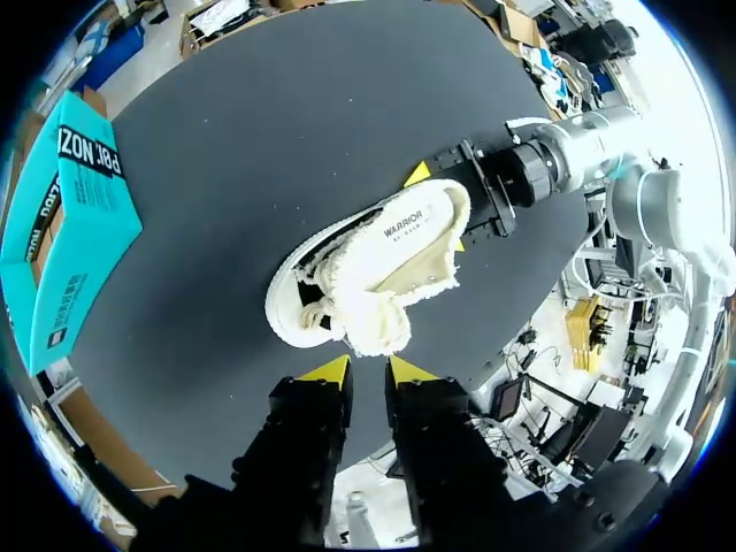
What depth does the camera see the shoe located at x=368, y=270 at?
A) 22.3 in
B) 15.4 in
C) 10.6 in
C)
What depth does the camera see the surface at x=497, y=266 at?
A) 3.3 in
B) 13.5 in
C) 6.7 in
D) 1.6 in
B)
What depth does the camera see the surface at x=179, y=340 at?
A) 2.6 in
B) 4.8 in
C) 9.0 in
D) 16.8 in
C)
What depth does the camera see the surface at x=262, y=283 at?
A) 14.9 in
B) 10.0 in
B)
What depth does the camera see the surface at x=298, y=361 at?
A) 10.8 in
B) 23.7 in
A)
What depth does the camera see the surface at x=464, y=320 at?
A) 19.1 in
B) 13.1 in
B)
